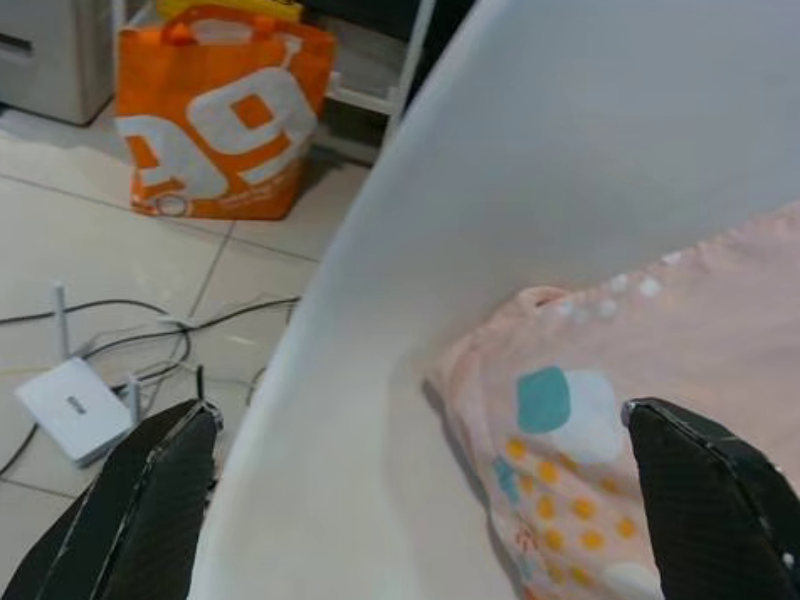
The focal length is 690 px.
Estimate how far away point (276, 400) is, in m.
0.562
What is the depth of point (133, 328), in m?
1.089
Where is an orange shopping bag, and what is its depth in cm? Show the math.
Position in the image: (224, 86)
Edges: (218, 218), (228, 8)
Apparent size = sqrt((228 - 218)^2 + (218 - 8)^2) = 210 px
Actual size ≈ 35.0 cm
Distance from the camera = focal length * actual size / apparent size = 690 * 35.0 / 210 = 115.0 cm
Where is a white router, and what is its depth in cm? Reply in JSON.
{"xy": [74, 405], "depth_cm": 95.3}
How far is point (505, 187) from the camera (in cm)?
48.2
